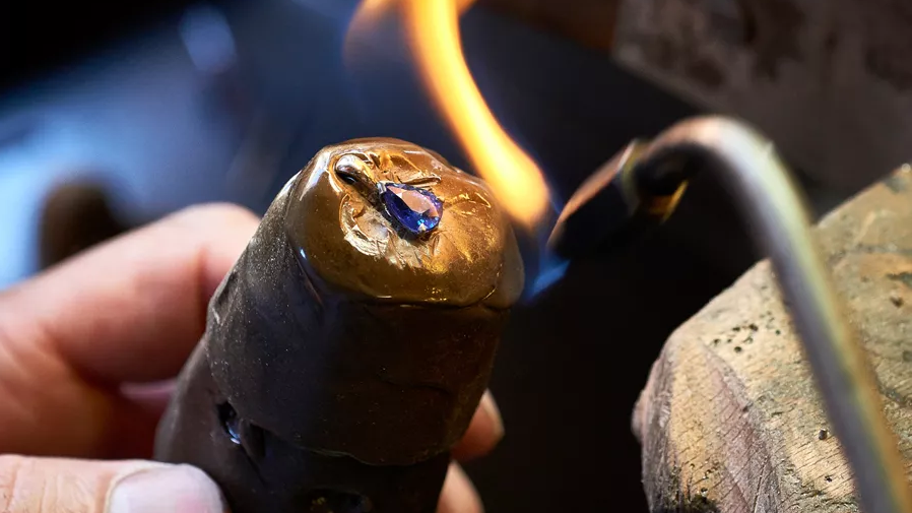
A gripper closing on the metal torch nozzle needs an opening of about 1.0 cm.
